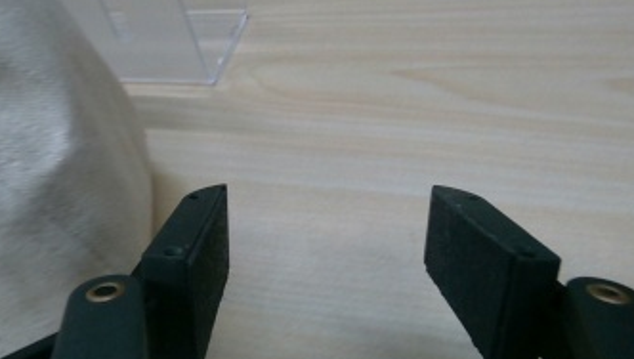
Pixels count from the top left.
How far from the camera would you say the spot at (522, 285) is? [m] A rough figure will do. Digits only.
0.07
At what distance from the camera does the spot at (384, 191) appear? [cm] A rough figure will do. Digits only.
16
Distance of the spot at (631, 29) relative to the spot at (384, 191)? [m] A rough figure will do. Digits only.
0.14
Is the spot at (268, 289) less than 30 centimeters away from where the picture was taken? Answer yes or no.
Yes
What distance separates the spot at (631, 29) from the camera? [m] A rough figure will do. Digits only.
0.20
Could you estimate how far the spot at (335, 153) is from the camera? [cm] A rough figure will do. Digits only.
17
